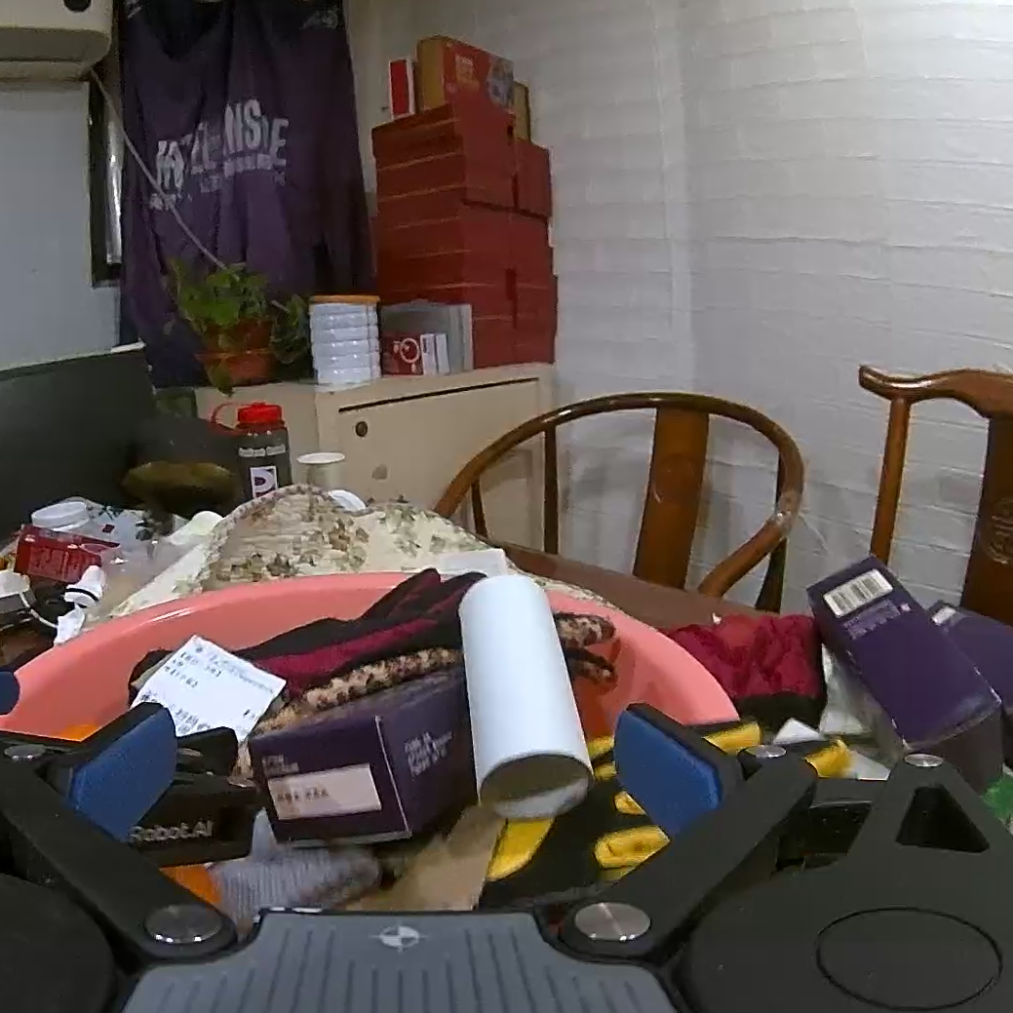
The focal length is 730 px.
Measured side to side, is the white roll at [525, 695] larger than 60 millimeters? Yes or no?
No.
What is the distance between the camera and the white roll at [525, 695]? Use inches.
9.8 inches.
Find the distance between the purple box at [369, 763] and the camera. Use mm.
232 millimeters.
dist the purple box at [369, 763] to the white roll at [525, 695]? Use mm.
59 millimeters.
